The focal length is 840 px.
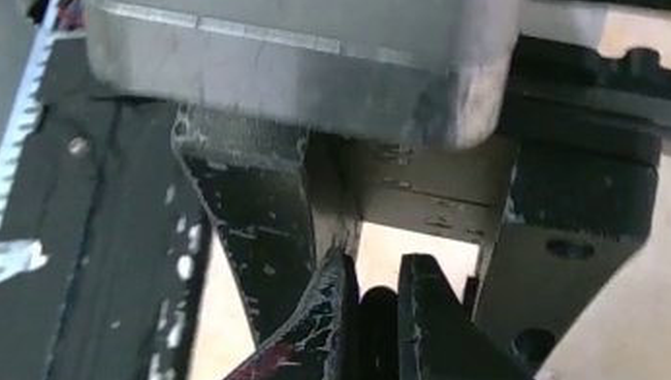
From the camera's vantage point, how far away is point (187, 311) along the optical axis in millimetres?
416

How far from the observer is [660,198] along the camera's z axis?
374 millimetres

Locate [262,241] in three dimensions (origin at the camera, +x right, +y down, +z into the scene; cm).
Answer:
(-1.2, 0.9, 14.7)

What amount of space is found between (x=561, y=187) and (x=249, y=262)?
59 millimetres

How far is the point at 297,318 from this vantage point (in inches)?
4.39

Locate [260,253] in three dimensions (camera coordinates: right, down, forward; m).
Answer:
(-0.013, 0.011, 0.150)

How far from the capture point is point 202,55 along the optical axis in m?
0.087

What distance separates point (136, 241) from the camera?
439 mm

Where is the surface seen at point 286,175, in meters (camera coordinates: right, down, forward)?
(-0.007, -0.002, 0.128)

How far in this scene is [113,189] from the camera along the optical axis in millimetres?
456

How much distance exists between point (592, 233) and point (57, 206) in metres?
0.384

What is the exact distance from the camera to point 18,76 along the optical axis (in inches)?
20.06

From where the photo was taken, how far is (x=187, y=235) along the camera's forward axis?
0.435 metres

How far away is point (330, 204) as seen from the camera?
0.505ft

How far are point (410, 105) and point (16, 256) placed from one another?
404 millimetres
